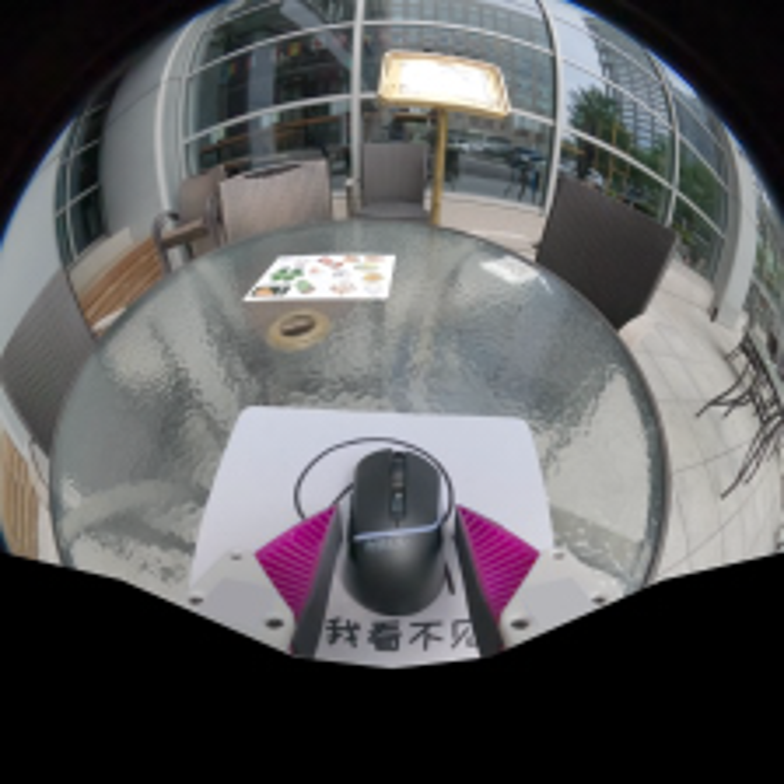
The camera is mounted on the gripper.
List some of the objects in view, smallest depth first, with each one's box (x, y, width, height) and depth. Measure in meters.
sticker sheet: [245, 256, 151, 45], 0.442 m
black metal chair: [536, 175, 140, 154], 0.746 m
black metal chair: [217, 158, 115, 84], 1.045 m
black metal chair: [346, 144, 84, 76], 1.935 m
black metal chair: [150, 164, 78, 109], 2.025 m
black metal chair: [504, 161, 32, 39], 2.114 m

